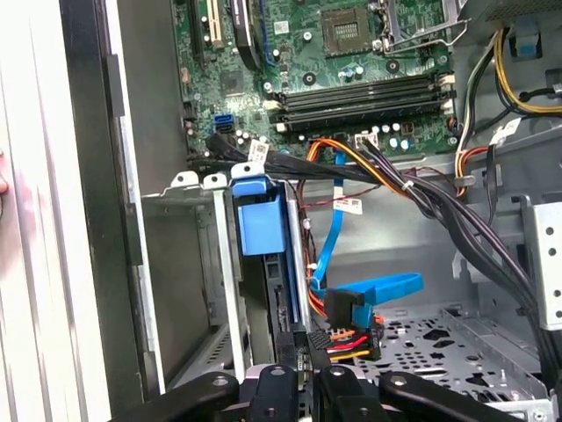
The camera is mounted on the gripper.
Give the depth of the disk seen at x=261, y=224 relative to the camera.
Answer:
Approximately 18.1 centimetres.
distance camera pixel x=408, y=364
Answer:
About 23.5 centimetres.
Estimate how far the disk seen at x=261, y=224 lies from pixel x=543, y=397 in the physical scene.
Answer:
16.7 centimetres or so.
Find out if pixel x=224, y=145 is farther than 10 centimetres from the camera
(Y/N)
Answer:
Y
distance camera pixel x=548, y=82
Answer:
I'd say 30.6 centimetres.
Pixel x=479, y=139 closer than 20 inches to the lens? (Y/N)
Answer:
Y
